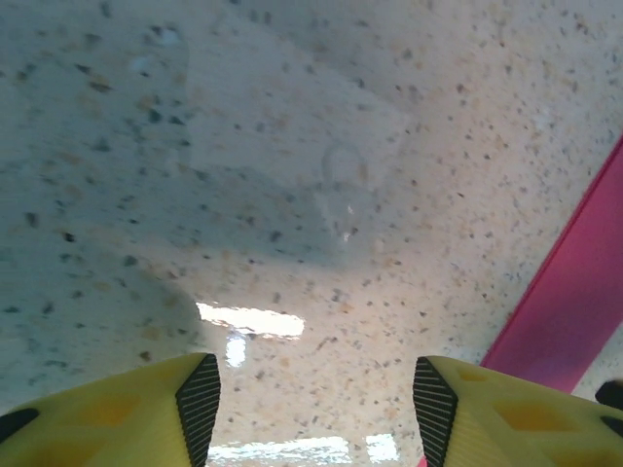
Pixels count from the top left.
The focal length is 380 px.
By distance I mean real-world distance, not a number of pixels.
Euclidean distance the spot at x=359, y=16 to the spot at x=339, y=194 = 4.4 cm
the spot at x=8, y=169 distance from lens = 7.0 cm
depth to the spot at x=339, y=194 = 10.4 cm
